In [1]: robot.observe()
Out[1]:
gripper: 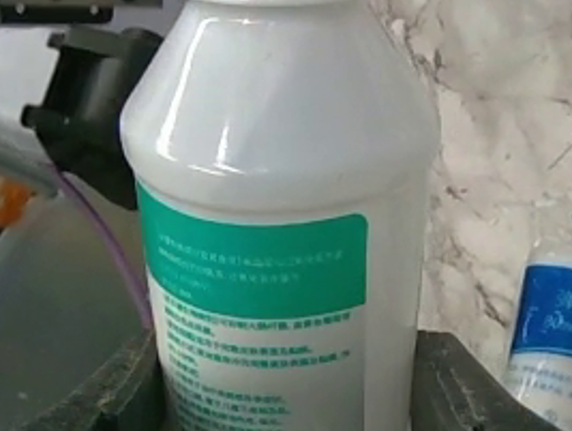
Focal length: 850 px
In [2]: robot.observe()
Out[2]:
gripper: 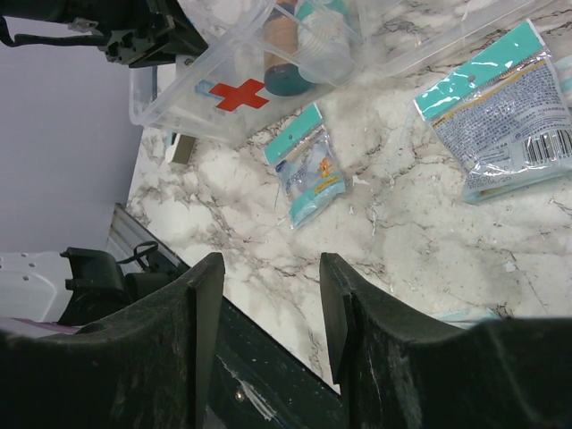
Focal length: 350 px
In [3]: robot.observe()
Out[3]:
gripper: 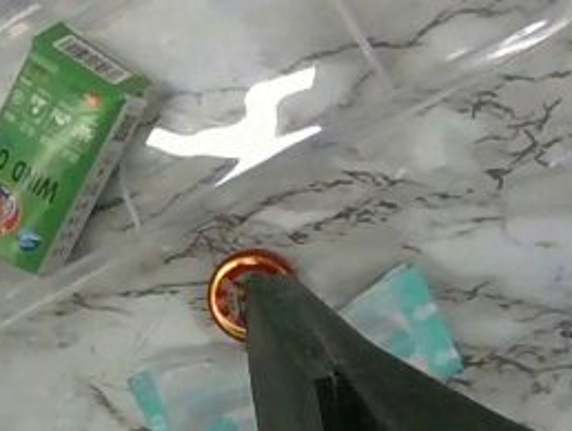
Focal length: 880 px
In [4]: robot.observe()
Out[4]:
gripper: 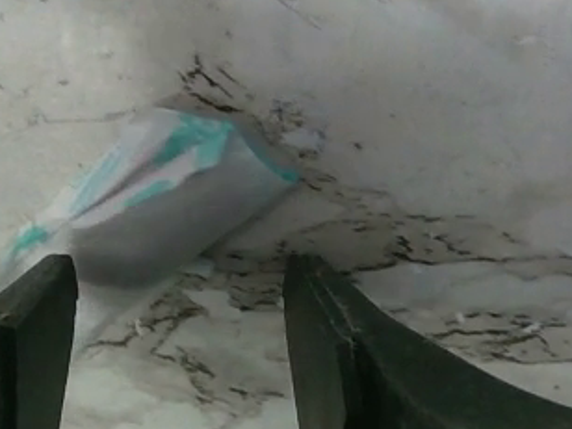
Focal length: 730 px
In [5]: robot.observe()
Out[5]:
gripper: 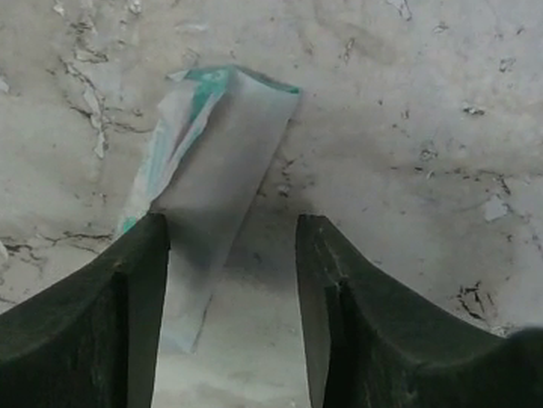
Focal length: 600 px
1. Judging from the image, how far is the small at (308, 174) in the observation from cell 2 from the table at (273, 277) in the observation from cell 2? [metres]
~0.115 meters
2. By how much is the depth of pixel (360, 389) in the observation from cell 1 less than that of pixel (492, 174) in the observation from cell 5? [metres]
0.024 meters
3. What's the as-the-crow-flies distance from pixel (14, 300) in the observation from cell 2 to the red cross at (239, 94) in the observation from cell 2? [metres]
~0.298 meters
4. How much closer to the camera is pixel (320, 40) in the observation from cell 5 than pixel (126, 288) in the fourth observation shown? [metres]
0.026 meters
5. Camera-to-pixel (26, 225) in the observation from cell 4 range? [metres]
~0.154 meters
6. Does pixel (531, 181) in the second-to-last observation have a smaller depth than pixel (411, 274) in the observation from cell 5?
yep
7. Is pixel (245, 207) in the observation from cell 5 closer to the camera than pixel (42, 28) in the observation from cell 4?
nope
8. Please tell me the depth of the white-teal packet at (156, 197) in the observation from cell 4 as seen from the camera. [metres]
~0.140 meters
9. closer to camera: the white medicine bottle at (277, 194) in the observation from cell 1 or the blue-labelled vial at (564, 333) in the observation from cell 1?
the white medicine bottle
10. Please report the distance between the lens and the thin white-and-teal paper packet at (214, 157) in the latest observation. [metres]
~0.147 meters
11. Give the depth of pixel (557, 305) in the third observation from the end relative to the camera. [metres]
~0.239 meters
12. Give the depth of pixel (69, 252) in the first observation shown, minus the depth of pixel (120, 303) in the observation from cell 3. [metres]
0.515 meters
